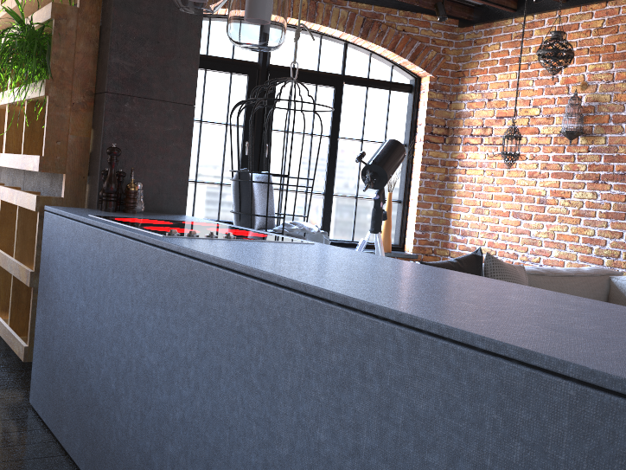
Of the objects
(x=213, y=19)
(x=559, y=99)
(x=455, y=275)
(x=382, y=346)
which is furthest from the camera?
(x=213, y=19)

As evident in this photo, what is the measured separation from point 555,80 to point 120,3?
3666mm

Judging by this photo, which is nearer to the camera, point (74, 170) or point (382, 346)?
point (382, 346)

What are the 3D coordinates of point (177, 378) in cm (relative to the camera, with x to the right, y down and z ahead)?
(-33, 36, 194)

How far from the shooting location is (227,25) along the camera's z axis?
99.0 inches

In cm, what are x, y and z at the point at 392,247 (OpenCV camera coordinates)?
(74, 12, 703)

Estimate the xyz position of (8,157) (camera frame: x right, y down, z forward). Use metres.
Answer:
(-1.53, -0.39, 3.97)

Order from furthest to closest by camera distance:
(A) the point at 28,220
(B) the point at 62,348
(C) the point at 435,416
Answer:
(A) the point at 28,220 > (B) the point at 62,348 > (C) the point at 435,416

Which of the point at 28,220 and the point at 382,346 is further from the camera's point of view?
the point at 28,220

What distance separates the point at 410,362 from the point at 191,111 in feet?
8.48

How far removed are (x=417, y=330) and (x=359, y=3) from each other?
580cm

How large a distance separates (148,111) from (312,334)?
2.27 metres

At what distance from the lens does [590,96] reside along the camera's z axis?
5513 millimetres

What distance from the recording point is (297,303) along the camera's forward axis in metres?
1.45

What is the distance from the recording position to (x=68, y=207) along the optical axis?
10.8ft

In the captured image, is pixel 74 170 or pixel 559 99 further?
pixel 559 99

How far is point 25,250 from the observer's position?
3.81 meters

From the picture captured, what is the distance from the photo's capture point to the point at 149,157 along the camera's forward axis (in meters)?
3.45

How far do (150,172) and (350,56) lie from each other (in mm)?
41804

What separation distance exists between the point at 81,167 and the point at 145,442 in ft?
5.57

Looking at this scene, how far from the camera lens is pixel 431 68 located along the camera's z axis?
6710mm

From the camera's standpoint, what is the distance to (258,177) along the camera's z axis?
521cm

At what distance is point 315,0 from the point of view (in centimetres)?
647
